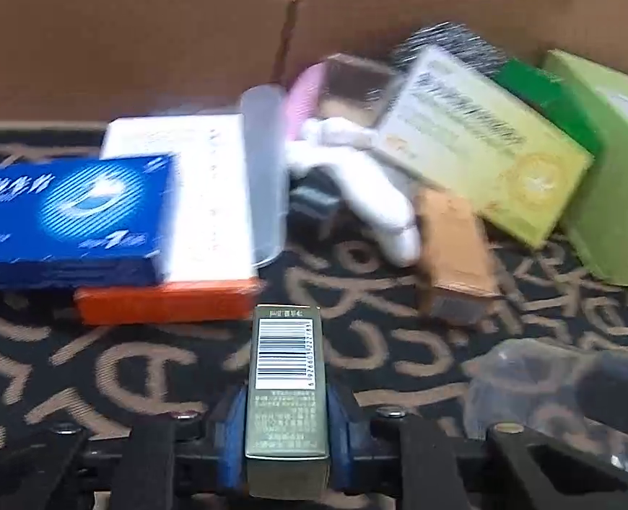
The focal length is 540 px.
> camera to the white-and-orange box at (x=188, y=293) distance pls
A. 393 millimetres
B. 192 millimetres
B.
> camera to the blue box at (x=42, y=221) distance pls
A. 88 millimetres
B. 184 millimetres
B.
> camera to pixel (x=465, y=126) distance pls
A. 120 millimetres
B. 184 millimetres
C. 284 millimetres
C.
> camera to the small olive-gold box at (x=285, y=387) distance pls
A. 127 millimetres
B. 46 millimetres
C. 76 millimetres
A.
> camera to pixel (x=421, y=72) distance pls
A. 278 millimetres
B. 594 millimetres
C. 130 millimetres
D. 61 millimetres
A.
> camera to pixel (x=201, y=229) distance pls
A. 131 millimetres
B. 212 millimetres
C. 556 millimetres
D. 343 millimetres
B.
